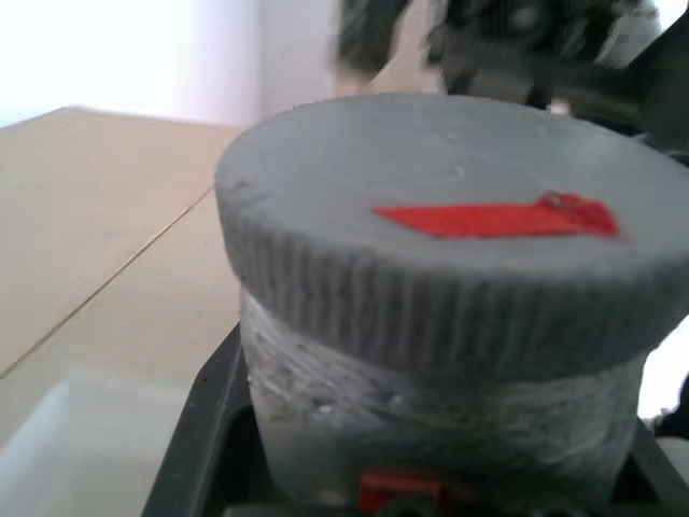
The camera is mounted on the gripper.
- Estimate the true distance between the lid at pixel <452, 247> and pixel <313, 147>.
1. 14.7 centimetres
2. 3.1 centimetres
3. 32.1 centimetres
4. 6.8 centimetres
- 2.
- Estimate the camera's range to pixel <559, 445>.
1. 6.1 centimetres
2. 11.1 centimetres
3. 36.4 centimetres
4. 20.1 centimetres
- 1.
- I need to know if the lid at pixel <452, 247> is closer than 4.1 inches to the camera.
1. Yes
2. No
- 1.
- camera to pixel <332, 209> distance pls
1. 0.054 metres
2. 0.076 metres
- 1.
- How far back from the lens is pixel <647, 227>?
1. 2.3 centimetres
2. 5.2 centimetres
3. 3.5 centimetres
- 2.
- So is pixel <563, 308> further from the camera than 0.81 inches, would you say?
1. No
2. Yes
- 2.
